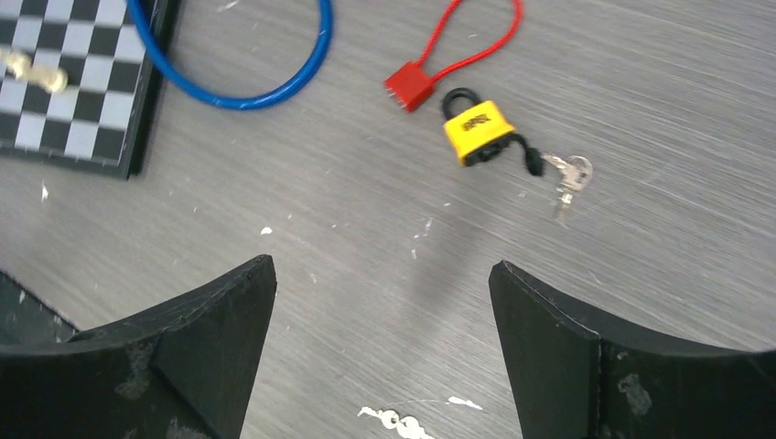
If the small key seen at (x=575, y=168) must leave the photo by the nearest side, which way does it travel, right or left?
right

From the camera's view, to sweep the padlock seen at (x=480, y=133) away from the gripper, do you sweep to the left?
no

